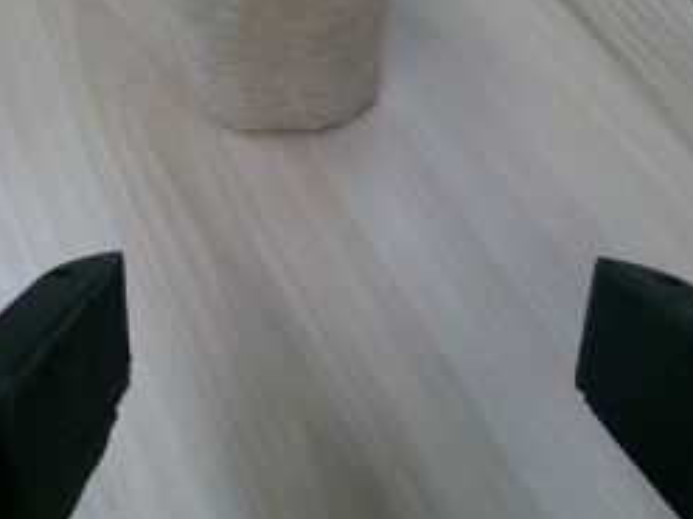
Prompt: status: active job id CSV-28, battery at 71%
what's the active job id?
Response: the active job id is CSV-28.

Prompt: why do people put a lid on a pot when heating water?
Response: it keeps the heat in so the water boils faster.

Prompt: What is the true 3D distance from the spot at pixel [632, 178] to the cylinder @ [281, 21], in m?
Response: Roughly 0.112 m.

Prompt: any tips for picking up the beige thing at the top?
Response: grip its sides gently

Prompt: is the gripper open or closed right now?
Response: it's open, with the two jaws well apart.

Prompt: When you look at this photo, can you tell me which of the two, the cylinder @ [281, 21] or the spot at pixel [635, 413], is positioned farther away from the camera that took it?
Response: The cylinder @ [281, 21].

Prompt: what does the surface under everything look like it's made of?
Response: it looks like pale wood or a wood-effect laminate.

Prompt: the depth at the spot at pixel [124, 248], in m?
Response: Roughly 0.166 m.

